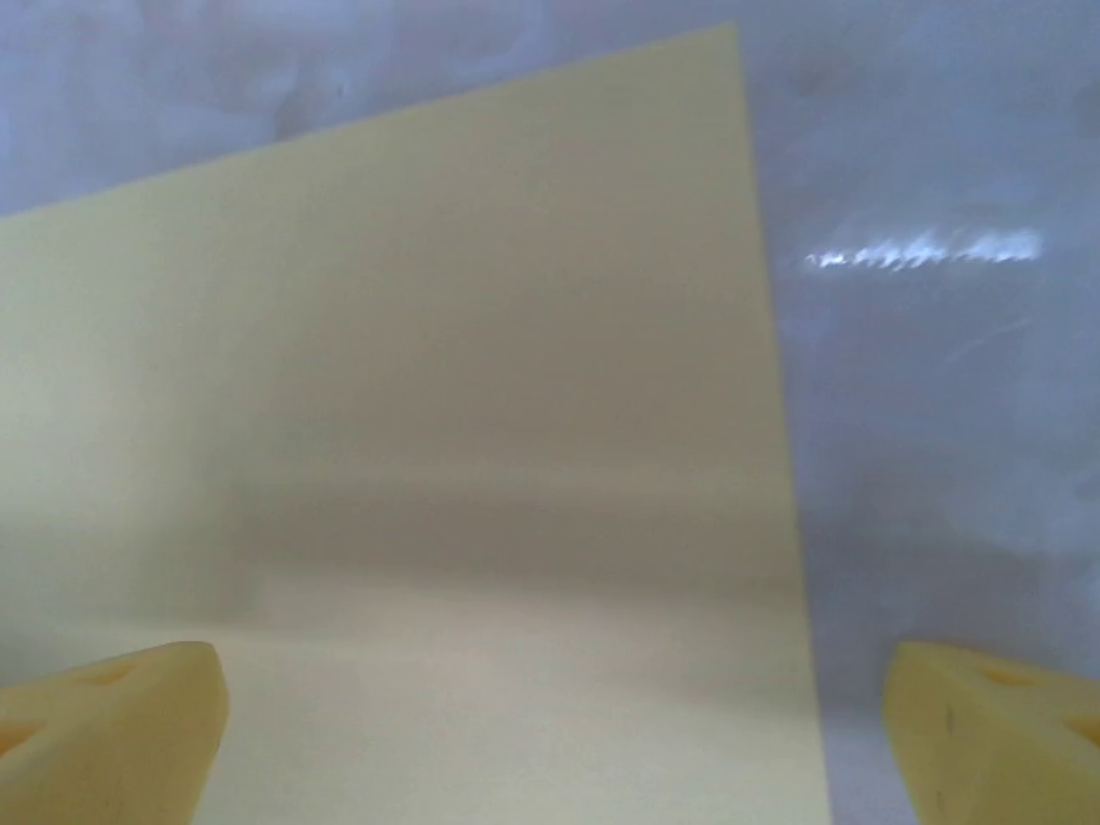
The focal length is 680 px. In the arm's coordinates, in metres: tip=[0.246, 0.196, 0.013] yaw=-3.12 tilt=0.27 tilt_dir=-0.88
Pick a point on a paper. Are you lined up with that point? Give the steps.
Paper: at (468, 322)
Spot straight below the gripper: (563, 644)
Offset right in the picture ≈ -0.013 m
Offset up in the picture ≈ 0.047 m
Picture right, in the arm's axes = (cos(yaw), sin(yaw)) = (cos(-3.12), sin(-3.12)) = (-1.000, -0.022)
Picture up, in the arm's axes = (-sin(yaw), cos(yaw)) = (0.022, -1.000)
Move = offset right * picture right + offset up * picture up = -0.013 * (-1.000, -0.022) + 0.047 * (0.022, -1.000) = (0.014, -0.047) m
New position = tip + move = (0.246, 0.196) + (0.014, -0.047) = (0.260, 0.149) m
Length of the move = sqrt(0.014^2 + (-0.047)^2) = 0.049 m
Lined up (within 0.02 m)? 0.049 >= 0.02, so no
